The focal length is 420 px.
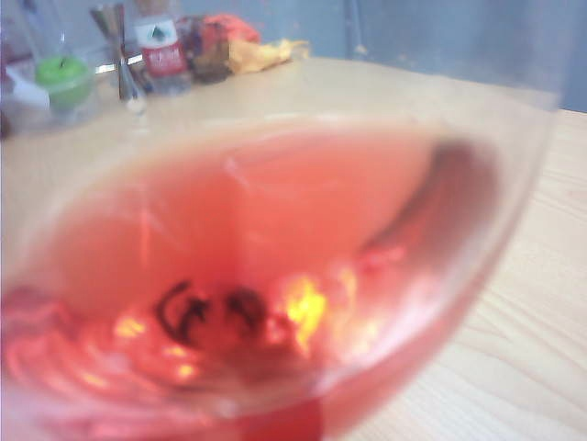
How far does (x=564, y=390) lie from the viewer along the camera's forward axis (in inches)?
7.86

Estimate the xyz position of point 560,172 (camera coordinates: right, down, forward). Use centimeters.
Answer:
(23.8, -4.3, 38.1)

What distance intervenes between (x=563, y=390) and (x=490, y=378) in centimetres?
3.3

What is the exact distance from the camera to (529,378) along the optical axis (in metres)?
0.208

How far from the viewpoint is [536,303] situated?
0.820ft

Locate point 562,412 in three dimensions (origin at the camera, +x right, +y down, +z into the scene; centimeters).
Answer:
(12.1, 8.8, 19.0)

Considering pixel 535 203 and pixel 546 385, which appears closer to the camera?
pixel 546 385

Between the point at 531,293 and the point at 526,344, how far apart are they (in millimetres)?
43

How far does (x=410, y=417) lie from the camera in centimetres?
19.8

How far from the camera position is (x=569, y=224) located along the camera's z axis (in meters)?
0.312

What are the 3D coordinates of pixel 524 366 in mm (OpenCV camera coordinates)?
(115, 75, 214)

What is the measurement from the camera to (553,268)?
0.273 meters

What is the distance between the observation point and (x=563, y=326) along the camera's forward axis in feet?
0.763

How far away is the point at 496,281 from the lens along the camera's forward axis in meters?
0.270

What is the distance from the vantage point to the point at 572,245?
0.291m

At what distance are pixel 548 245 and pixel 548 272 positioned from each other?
0.031m

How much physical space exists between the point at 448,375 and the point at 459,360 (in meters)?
0.011

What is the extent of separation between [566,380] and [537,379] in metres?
0.013
